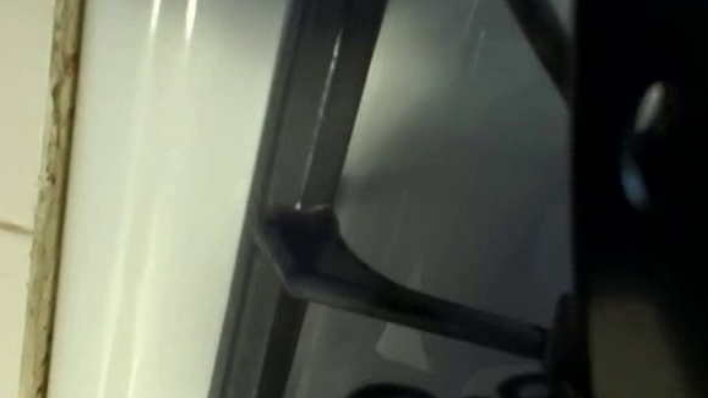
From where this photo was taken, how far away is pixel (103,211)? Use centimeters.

23.4 cm.

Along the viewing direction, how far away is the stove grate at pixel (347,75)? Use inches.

8.2 in.

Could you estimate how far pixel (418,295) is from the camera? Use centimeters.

21.2 cm.

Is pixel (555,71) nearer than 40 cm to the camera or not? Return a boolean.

True

